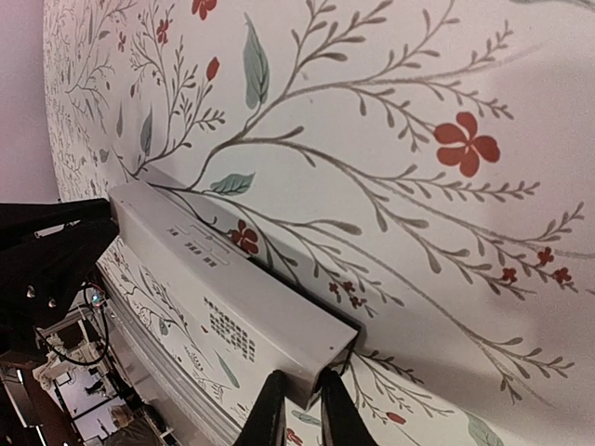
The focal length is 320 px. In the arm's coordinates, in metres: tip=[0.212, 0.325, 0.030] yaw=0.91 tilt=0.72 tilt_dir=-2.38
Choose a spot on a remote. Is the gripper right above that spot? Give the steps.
Remote: at (232, 297)
Going straight down, the gripper lands at: (302, 384)
Error right in the image ≈ -0.027 m
Error up in the image ≈ 0.025 m
Image right, in the arm's axes = (cos(yaw), sin(yaw)) = (cos(0.91), sin(0.91)) = (0.614, 0.790)
Image up, in the arm's axes = (-sin(yaw), cos(yaw)) = (-0.790, 0.614)
Move = error right · image right + error up · image up = -0.027 · (0.614, 0.790) + 0.025 · (-0.790, 0.614) = (-0.036, -0.006) m
New position = tip + move = (0.212, 0.325) + (-0.036, -0.006) = (0.176, 0.319) m
Length of the move = √((-0.036)² + (-0.006)²) = 0.036 m
Lined up (within 0.02 m)? 0.036 ≥ 0.02, so no
